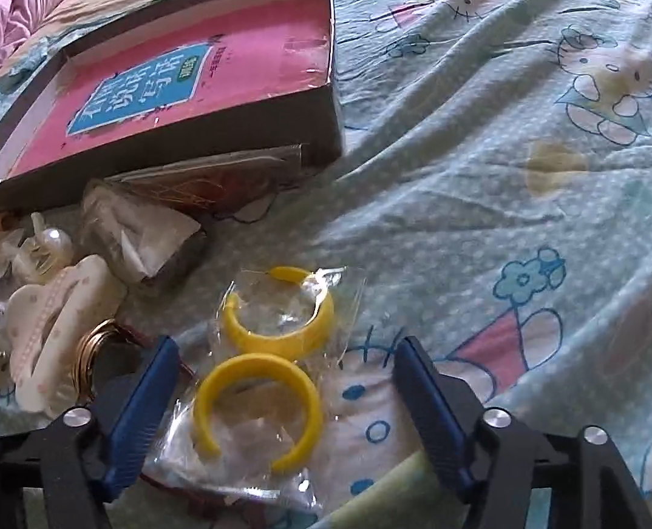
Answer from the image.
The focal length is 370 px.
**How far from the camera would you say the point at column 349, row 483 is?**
Estimated at 10.1 centimetres.

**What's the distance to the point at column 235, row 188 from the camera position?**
15.5 centimetres.

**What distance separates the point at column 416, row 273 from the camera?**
13.4 centimetres, roughly.

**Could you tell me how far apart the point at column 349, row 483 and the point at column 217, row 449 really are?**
4.2 centimetres or so.

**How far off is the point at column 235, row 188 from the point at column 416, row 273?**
Straight line: 8.3 centimetres.

